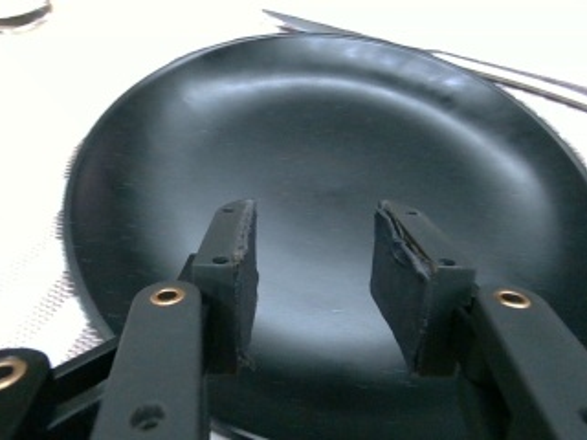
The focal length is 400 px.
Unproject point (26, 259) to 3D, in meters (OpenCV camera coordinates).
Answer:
(-0.107, 0.016, 0.157)

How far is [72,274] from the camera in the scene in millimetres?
123

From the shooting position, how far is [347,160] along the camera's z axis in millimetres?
196

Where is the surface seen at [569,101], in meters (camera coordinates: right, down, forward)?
(0.171, -0.073, 0.249)

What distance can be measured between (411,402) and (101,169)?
142 millimetres

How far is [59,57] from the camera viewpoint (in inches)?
9.69

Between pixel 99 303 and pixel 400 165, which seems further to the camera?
pixel 400 165

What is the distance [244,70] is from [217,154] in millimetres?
59

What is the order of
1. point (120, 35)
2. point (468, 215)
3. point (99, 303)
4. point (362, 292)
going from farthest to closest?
point (120, 35)
point (468, 215)
point (362, 292)
point (99, 303)

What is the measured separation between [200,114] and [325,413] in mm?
149

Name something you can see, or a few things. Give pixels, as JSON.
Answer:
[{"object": "knife", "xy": [479, 66]}]

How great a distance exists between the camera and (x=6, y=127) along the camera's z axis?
0.668 feet

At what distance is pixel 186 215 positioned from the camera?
0.543 ft

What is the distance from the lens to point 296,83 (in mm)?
223

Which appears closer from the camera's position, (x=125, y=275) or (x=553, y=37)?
(x=125, y=275)

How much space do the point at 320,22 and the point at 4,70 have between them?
211 millimetres

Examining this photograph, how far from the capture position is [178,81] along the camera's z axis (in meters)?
0.199

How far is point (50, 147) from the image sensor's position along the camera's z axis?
7.73 inches
